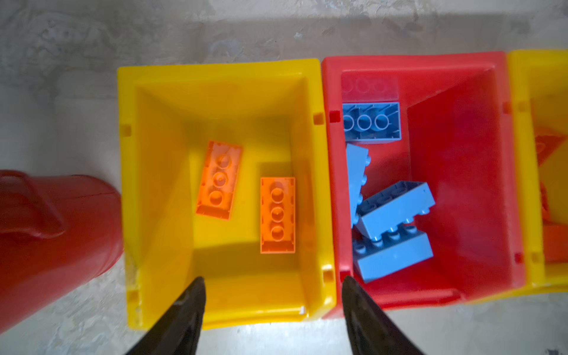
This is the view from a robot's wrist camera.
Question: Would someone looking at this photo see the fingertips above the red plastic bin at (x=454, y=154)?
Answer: no

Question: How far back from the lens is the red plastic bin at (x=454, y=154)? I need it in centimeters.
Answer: 15.4

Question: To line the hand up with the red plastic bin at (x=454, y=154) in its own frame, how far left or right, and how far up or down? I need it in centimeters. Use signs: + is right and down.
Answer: [14.3, -2.9]

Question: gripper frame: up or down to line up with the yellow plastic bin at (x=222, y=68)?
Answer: up

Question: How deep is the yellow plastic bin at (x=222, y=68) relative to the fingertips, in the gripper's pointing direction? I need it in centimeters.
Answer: 7.0

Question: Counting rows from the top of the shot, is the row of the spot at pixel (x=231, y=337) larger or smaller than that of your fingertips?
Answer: larger

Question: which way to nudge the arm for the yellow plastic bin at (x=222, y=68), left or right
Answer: left

